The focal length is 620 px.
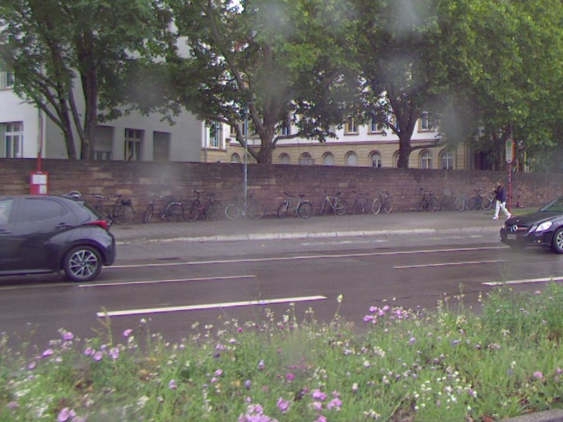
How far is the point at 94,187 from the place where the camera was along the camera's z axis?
2300 cm

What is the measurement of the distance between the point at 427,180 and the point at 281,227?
1477 centimetres

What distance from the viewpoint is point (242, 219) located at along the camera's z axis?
2381cm

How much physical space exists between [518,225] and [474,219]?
326 inches

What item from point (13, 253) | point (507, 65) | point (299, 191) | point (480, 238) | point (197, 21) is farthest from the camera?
point (507, 65)

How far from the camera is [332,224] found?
21.5 meters

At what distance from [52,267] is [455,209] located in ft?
73.7

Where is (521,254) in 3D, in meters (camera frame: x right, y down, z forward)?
(6.15, 1.08, 15.44)

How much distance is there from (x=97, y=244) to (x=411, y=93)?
880 inches

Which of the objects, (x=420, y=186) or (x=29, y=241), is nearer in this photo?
(x=29, y=241)

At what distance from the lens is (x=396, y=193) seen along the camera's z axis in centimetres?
3143

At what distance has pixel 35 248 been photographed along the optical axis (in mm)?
11058

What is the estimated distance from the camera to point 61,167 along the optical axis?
22.4m

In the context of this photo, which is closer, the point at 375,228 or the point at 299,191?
the point at 375,228

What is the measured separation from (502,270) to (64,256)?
7.88 m

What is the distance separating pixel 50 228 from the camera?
36.7 feet

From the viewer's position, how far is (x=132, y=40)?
1895 cm

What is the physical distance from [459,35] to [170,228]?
12.6m

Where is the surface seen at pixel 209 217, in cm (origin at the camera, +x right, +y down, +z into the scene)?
(-269, 20, 2498)

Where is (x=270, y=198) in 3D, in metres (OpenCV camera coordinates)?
(-0.37, -0.54, 26.94)

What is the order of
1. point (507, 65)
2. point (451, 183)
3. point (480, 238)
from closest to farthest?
point (480, 238) → point (507, 65) → point (451, 183)

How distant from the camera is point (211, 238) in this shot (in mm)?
19361

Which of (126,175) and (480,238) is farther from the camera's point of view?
(126,175)
